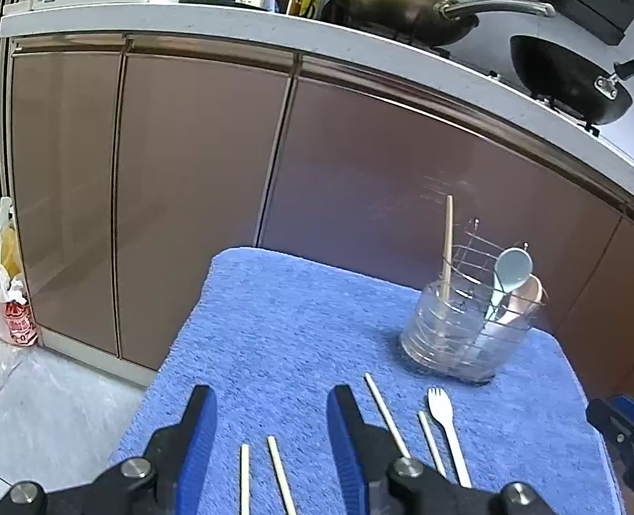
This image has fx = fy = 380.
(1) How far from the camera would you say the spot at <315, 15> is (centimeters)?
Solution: 80.5 centimeters
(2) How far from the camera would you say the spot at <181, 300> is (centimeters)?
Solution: 64.7 centimeters
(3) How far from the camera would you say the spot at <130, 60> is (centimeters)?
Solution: 45.8 centimeters
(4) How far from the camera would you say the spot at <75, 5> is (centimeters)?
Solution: 40.6 centimeters
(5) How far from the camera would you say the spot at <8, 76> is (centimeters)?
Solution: 46.3 centimeters
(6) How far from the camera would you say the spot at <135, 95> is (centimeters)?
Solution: 48.3 centimeters
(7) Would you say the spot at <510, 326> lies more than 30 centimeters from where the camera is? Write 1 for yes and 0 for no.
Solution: 1
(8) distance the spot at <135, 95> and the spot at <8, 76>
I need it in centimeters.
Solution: 29.6 centimeters
